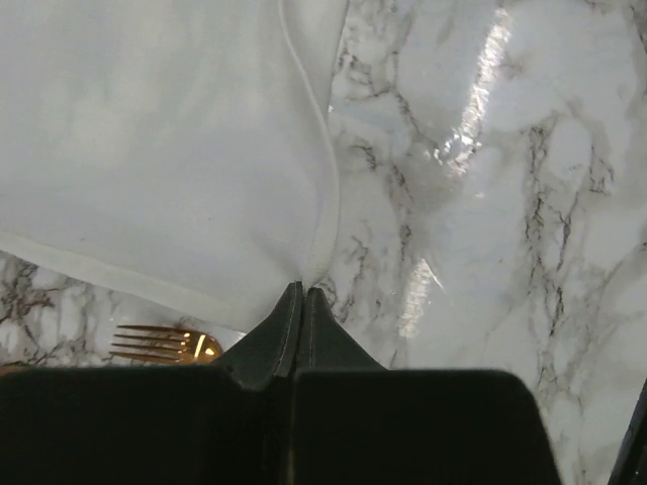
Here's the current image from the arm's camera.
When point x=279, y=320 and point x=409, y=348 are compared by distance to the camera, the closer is point x=279, y=320.
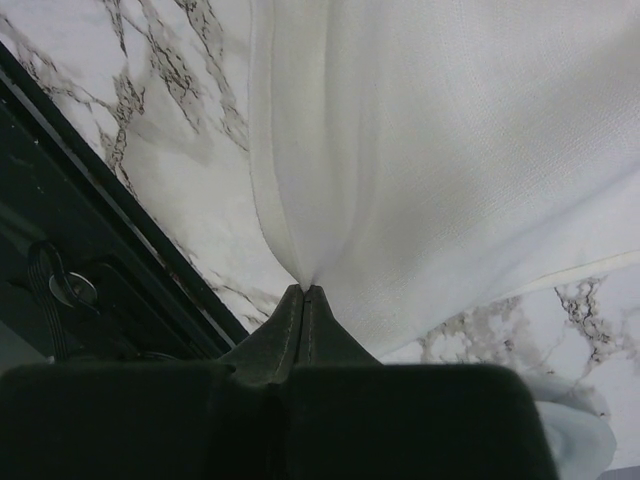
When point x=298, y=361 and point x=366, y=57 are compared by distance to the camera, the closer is point x=298, y=361.
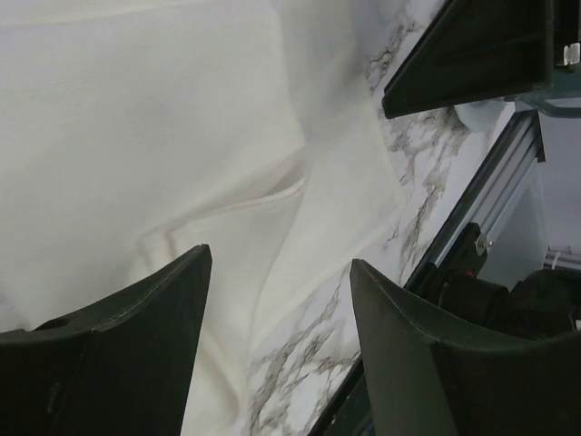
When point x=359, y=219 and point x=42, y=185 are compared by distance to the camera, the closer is point x=42, y=185.
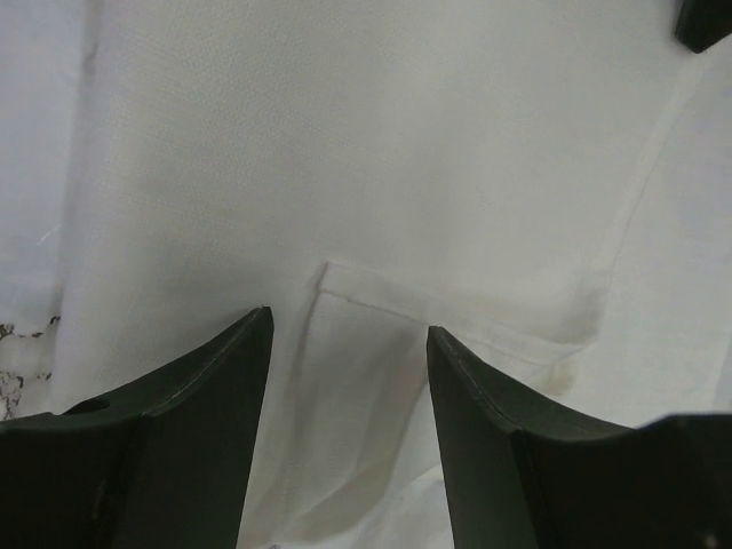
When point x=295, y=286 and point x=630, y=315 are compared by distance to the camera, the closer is point x=295, y=286.
